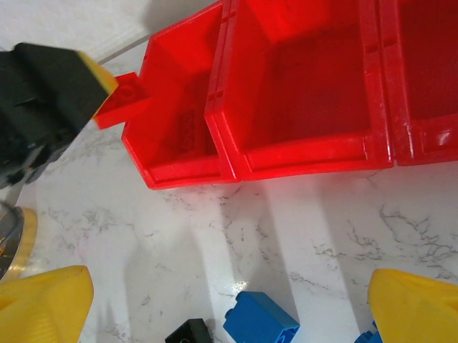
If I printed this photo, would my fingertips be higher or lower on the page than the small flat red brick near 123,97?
lower
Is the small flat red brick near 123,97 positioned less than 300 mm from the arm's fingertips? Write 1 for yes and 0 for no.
1
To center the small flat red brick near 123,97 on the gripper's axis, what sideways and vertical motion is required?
left by 82 mm, up by 36 mm
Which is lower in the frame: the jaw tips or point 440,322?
point 440,322
